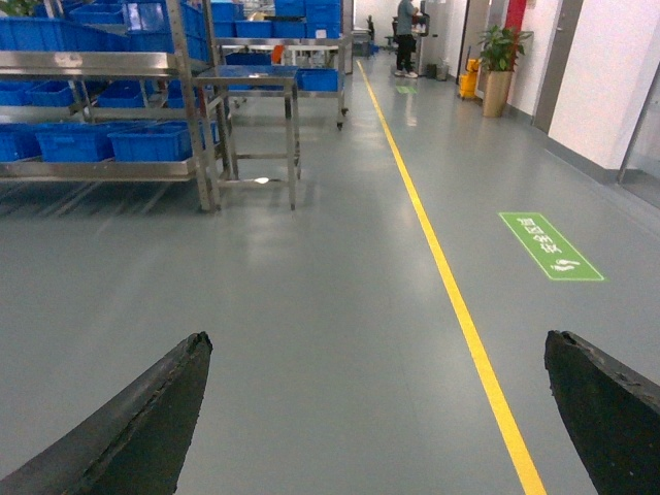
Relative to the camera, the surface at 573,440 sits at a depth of 0.09 meters.
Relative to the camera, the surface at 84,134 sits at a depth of 2.26 meters.
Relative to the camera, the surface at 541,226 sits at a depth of 2.46 meters.
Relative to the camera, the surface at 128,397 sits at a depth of 0.08 meters.
